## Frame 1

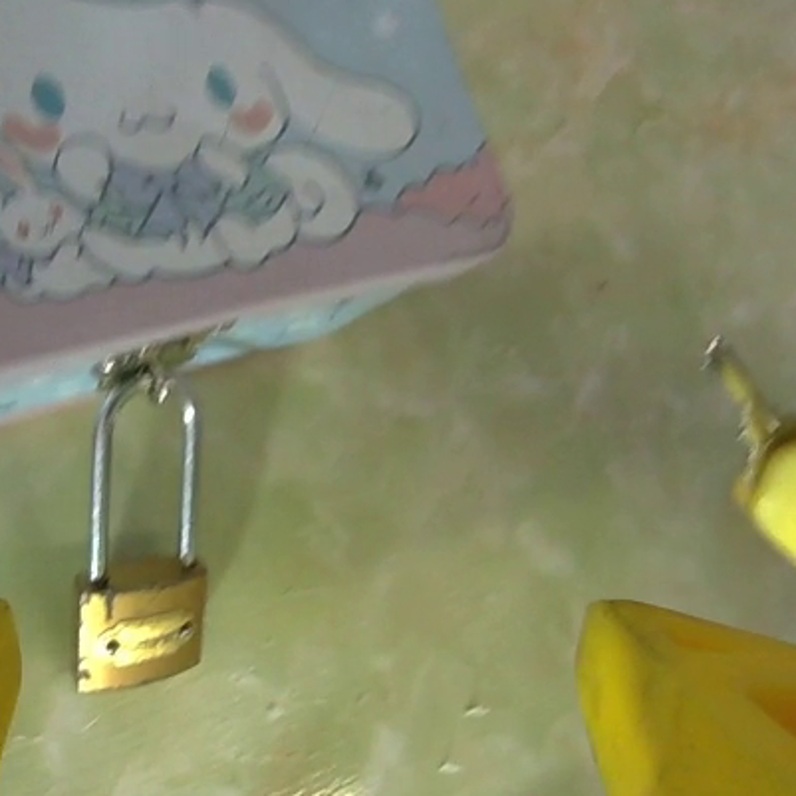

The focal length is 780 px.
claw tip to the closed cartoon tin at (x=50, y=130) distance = 8.9 centimetres
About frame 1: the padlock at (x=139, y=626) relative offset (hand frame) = 3.5 centimetres to the left / 6.6 centimetres down / 5.2 centimetres forward
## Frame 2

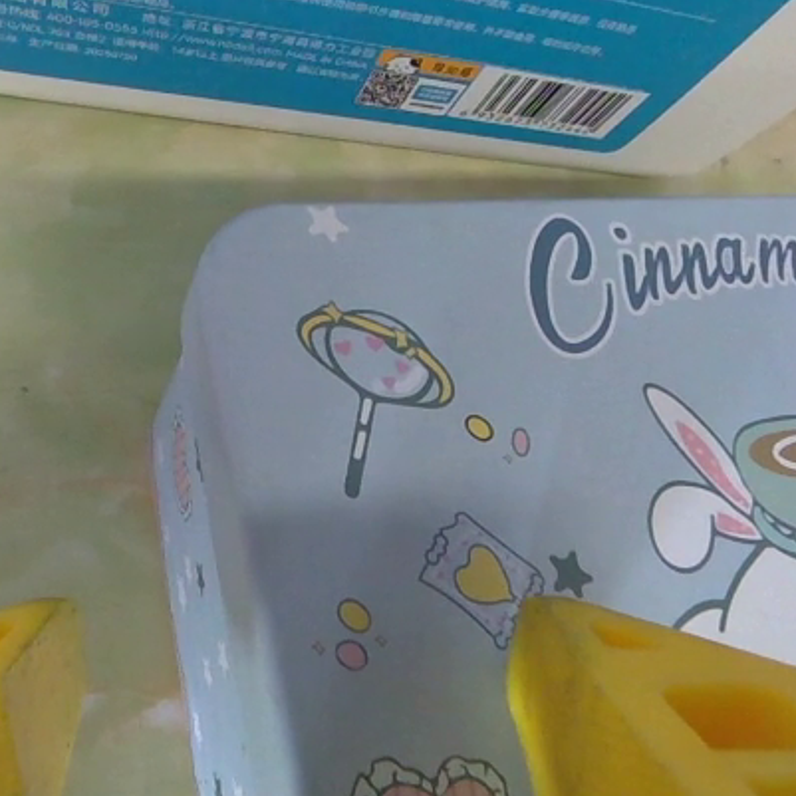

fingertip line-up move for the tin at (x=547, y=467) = 3.3 centimetres to the right / 0.7 centimetres up
